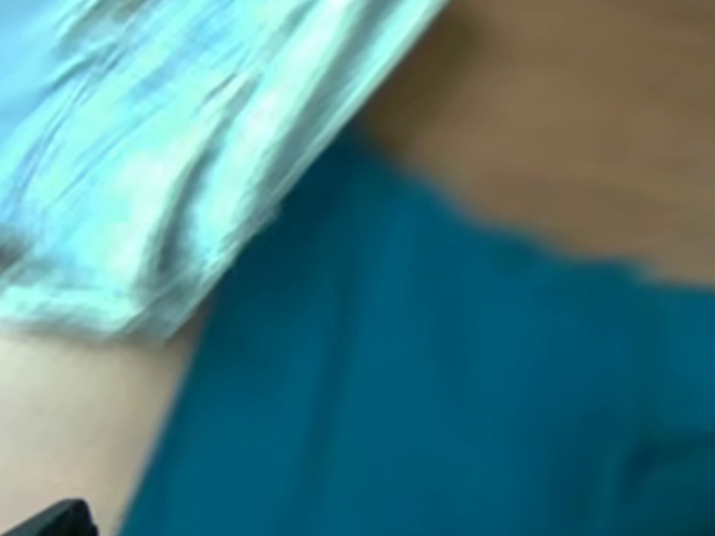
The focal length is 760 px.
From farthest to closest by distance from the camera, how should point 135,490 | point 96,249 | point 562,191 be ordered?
point 562,191 → point 135,490 → point 96,249

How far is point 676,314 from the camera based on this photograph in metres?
0.312

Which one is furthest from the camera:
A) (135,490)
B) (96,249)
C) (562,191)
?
(562,191)

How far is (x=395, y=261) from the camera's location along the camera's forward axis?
303mm

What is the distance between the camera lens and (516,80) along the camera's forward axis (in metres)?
0.322

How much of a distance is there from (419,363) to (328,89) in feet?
0.371

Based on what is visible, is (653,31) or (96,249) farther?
(653,31)

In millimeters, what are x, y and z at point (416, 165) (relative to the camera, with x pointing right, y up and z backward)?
(25, 42, -311)

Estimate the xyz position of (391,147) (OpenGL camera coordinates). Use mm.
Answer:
(15, 50, -311)

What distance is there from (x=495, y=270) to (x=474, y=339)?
0.030 meters

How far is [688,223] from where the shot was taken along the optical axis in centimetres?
31.9

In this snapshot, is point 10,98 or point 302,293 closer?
point 10,98

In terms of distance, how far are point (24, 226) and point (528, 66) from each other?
0.698 feet

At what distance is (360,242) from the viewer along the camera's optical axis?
0.302 m

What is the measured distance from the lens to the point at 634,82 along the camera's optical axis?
1.074 feet

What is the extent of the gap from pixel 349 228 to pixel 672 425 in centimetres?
15.7

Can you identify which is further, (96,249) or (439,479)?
(439,479)

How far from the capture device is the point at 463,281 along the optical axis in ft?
0.998

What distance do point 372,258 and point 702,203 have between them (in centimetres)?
15.0

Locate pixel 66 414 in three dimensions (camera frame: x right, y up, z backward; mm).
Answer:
(-105, -53, -282)

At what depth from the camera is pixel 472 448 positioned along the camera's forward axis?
0.294m

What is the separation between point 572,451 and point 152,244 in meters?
0.185

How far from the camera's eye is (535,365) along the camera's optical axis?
302 millimetres
